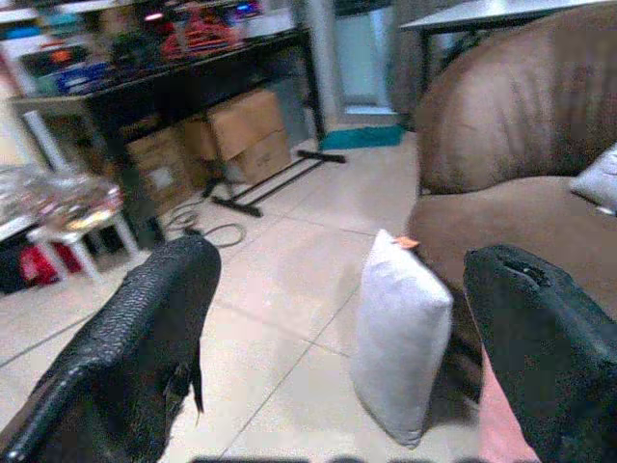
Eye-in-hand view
- How far back from the point at 195,263 is the point at 274,376 along the optical axis?
- 97.0 cm
- Distance between the point at 571,154 and the point at 195,263 please
- 107.3 cm
- How far from the camera would you say the point at 596,221 is?
- 73.1 cm
- what depth is the point at 571,154 at
- 92.6 cm
- Depth of the point at 488,197 from the viewer?
- 90.2 cm
- What's the camera's distance to the point at 445,179?
- 94.0 cm
- What's the depth to the point at 474,127?
- 90.2 cm
